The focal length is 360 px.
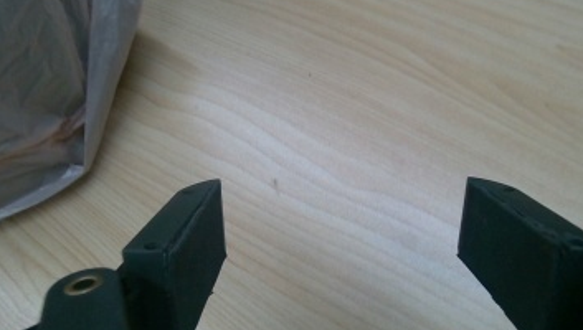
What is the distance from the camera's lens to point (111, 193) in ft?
0.67

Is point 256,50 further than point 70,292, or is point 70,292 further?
point 256,50

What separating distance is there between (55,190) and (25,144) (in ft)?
0.09

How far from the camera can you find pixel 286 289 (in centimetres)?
17.1

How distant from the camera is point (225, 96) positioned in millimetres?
234

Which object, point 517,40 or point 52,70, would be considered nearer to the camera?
point 52,70

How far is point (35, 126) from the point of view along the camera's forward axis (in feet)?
0.65

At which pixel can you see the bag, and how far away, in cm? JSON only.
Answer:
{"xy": [32, 86], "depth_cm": 19.0}

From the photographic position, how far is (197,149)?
0.21 metres

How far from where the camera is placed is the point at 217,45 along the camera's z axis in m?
0.26

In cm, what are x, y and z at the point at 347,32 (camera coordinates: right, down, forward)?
(4.0, -9.5, 25.8)

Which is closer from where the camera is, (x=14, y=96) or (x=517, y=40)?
(x=14, y=96)

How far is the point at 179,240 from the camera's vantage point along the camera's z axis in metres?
0.07

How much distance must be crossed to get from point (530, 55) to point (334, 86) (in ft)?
0.45

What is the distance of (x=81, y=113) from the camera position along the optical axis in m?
0.22

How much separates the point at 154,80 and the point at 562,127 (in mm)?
257

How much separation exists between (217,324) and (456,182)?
14.3 centimetres

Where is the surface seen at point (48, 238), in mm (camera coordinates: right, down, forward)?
(-128, 39, 194)
